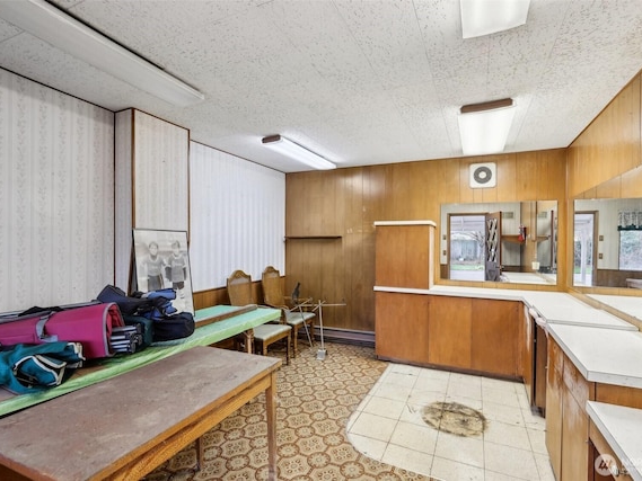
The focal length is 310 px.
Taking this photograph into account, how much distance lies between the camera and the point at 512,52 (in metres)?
1.80

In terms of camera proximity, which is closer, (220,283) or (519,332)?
(519,332)

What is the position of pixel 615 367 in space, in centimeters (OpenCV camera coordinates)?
(134, 58, 132)

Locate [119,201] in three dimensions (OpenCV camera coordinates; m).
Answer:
(-1.80, -0.35, 2.86)

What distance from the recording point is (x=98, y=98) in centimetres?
262

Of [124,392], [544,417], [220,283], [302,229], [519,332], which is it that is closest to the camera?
[124,392]

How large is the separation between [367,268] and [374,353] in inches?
48.4

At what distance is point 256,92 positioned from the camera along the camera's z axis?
8.07 feet

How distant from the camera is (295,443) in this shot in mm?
2400

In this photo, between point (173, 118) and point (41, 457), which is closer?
point (41, 457)

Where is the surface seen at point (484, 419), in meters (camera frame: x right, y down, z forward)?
(1.44, 1.57, 2.61)

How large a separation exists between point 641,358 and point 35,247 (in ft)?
12.6

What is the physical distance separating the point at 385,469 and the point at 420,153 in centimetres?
343

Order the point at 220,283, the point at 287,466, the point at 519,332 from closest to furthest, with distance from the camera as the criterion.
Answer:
1. the point at 287,466
2. the point at 519,332
3. the point at 220,283

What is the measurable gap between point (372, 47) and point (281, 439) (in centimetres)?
287

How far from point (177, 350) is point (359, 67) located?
230cm

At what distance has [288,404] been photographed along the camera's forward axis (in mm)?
2963

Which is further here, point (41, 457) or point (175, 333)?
point (175, 333)

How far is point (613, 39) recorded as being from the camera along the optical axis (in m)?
1.65

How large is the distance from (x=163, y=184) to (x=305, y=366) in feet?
8.66

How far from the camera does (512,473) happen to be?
6.53 ft

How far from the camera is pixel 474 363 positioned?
11.4 ft

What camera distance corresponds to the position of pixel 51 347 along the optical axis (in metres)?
1.62
